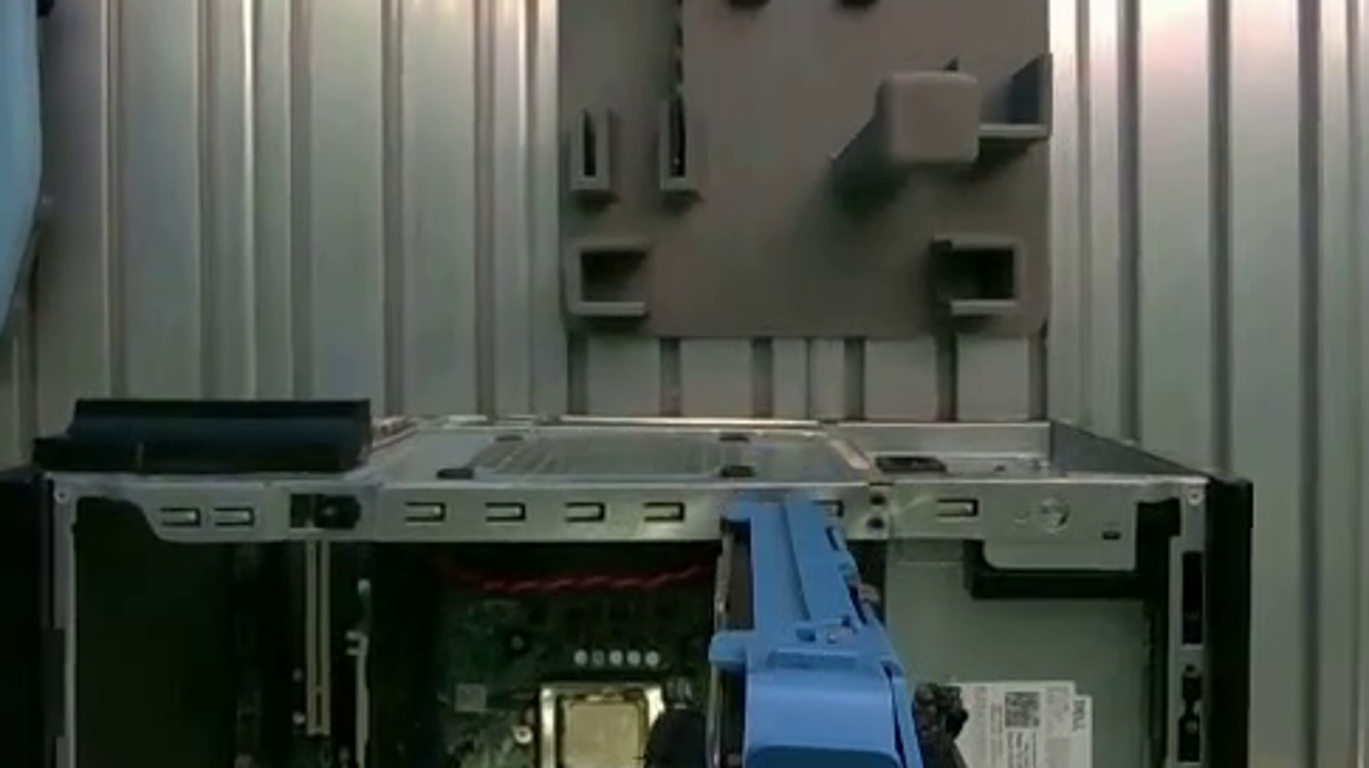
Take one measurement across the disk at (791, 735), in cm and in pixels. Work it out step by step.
Physical span: about 2.6 cm
Opposite edges: (709, 735), (918, 735)
Span in the image = 918 - 709 = 209 px
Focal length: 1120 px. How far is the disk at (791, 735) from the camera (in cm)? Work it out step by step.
Depth = focal length * physical span / span in the image = 1120 * 2.6 / 209 = 13.9 cm
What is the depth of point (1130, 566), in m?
0.313
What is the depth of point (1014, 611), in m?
0.325
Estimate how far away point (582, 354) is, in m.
0.479
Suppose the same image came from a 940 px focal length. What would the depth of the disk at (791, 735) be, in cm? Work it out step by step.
Depth = focal length * physical span / span in the image = 940 * 2.6 / 209 = 11.7 cm
